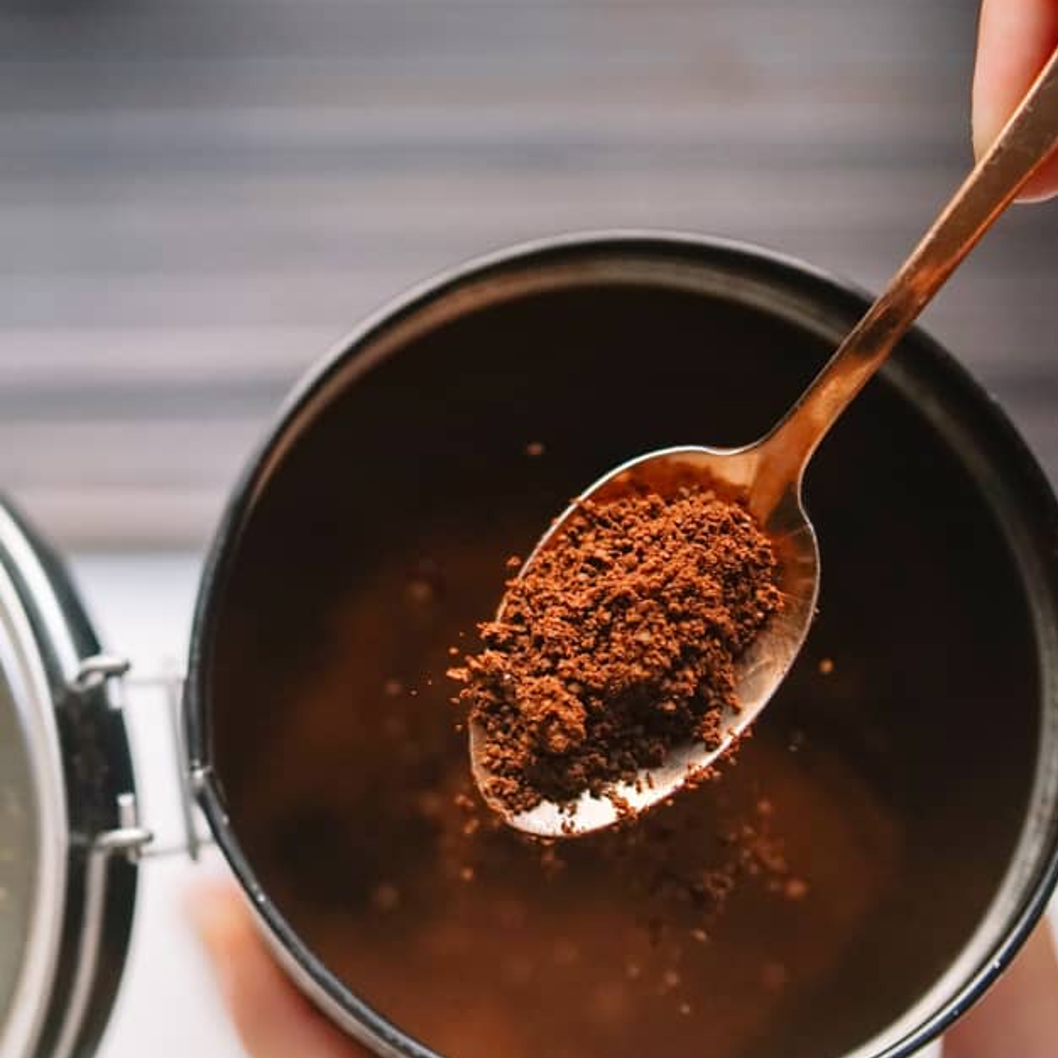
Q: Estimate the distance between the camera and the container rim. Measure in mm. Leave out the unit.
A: 272
